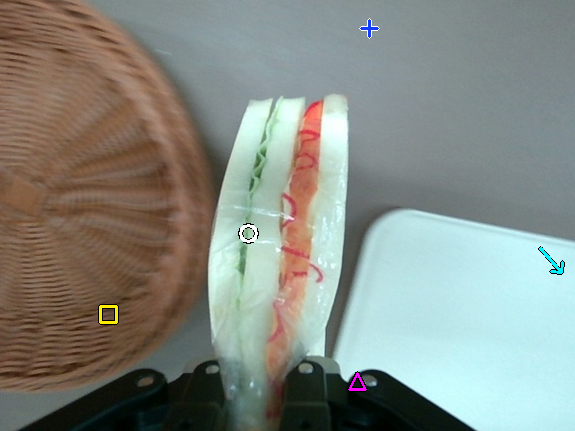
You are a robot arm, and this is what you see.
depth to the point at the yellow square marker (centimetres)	31.6
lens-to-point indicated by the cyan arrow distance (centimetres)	32.6
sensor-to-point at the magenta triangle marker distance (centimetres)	10.8
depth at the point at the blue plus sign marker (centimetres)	27.4
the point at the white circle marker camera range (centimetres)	13.0
